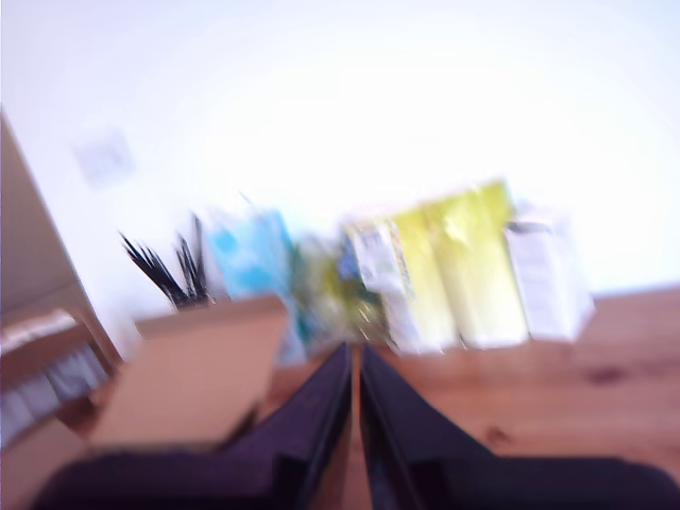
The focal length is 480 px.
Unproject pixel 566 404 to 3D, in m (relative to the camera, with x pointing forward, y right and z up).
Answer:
(0.492, 0.224, -0.149)

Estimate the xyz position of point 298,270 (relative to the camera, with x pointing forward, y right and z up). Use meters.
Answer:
(0.832, -0.085, -0.022)

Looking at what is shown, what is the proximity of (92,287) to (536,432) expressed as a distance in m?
0.92

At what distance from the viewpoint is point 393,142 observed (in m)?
0.74

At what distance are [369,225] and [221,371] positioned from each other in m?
0.28

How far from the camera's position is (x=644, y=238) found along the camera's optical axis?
667 mm

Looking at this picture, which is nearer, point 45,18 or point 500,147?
point 500,147

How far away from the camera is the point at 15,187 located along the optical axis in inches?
37.83

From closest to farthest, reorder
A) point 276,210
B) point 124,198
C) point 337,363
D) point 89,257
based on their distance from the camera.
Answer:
1. point 337,363
2. point 276,210
3. point 124,198
4. point 89,257

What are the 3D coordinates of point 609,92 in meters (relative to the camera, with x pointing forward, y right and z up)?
(0.631, 0.342, 0.215)

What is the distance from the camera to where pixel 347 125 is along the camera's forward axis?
75.2 cm

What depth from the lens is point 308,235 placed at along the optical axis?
830mm

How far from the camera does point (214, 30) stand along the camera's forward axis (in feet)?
2.53

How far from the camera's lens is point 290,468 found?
0.203ft

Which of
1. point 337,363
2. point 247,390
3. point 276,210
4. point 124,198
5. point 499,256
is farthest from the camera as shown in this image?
point 124,198

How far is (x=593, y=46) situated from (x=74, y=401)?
1.02 meters

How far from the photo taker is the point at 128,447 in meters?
0.51

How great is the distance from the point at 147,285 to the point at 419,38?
690 mm

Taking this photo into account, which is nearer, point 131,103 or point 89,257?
point 131,103

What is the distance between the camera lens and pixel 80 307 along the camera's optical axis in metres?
1.03

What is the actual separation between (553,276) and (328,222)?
36.7 centimetres

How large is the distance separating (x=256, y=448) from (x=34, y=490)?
53.2cm

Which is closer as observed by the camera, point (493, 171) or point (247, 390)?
point (247, 390)
